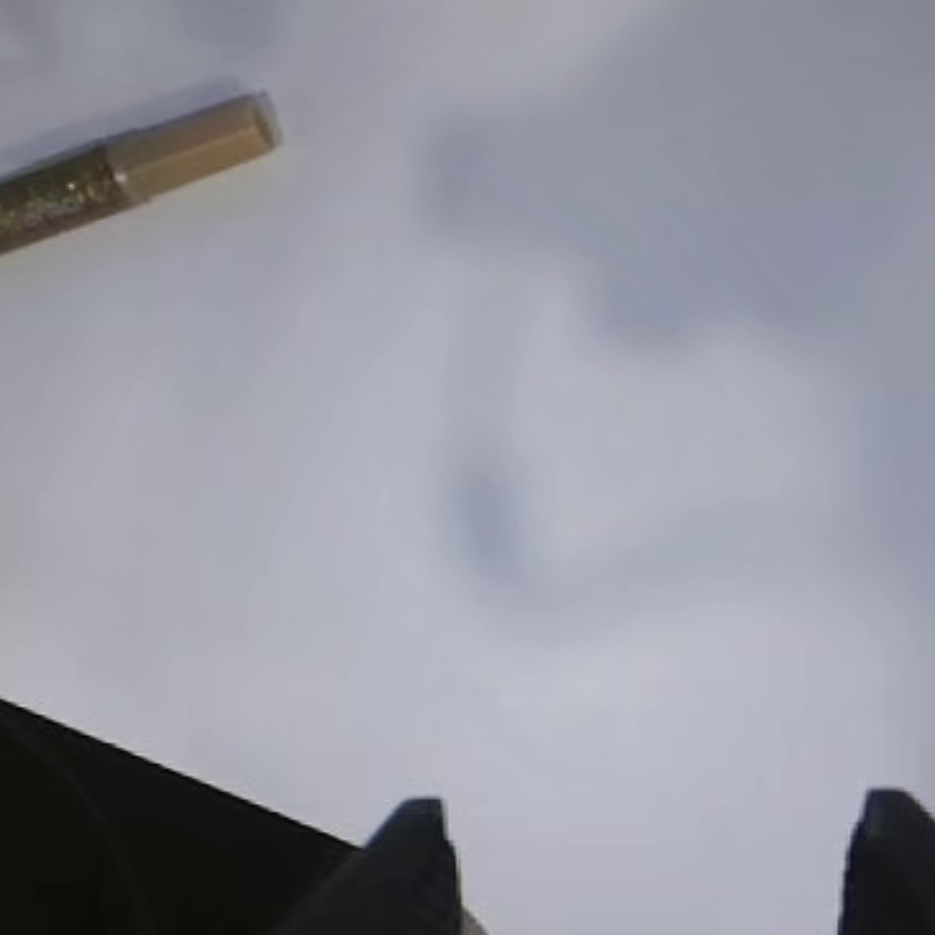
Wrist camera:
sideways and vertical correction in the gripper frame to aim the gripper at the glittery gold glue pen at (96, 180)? Left 11.2 cm and up 3.6 cm.
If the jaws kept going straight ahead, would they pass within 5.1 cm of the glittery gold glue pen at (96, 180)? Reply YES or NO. NO.
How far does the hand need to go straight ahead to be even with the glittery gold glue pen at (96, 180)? 18.2 cm.
